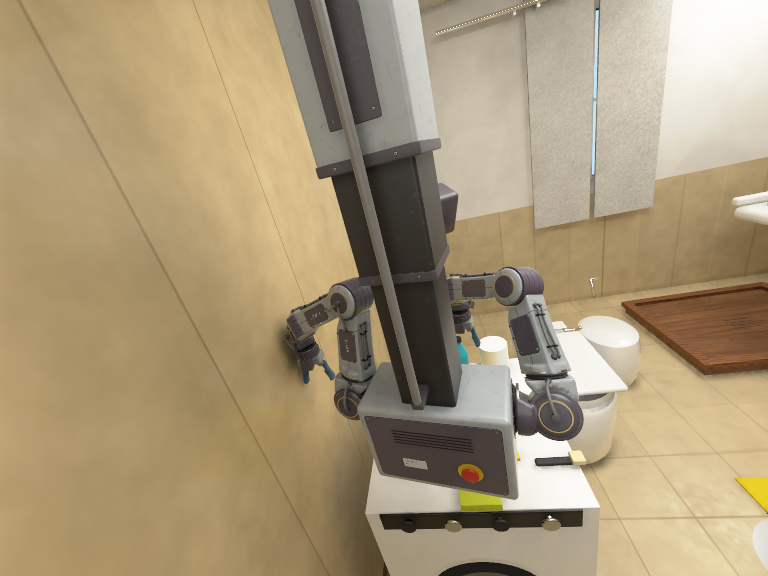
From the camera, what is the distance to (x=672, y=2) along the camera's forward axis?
6.850 ft

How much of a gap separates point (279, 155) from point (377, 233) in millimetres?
844

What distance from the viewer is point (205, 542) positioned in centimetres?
54.2

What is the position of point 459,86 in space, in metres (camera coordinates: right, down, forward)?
(0.612, -1.633, 2.490)

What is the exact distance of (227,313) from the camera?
69.1cm

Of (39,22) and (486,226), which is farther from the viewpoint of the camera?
(486,226)

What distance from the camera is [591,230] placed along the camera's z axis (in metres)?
2.83

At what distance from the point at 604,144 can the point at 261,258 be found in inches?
112.58

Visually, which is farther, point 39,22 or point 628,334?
point 628,334

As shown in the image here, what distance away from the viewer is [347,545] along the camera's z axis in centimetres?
108.2

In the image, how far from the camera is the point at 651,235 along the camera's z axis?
2.79 m

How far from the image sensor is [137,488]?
44.9 cm

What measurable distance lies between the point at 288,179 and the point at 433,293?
0.86 m

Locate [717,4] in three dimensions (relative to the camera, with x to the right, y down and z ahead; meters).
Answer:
(2.314, -1.967, 2.132)

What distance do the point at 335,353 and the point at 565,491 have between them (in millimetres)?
860

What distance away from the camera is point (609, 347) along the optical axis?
1.95 meters

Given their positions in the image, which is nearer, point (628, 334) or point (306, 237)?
point (306, 237)

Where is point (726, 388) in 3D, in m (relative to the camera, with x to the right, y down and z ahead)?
(2.087, 0.612, 1.873)

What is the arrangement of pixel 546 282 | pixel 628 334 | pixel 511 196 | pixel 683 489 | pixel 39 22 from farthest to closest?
pixel 546 282, pixel 511 196, pixel 628 334, pixel 683 489, pixel 39 22

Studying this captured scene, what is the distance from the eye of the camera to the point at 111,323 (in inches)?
17.79

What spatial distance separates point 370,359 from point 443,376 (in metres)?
0.23

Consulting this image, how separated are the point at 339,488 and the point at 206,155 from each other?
1.12m

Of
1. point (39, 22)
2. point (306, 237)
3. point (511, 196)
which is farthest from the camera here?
point (511, 196)
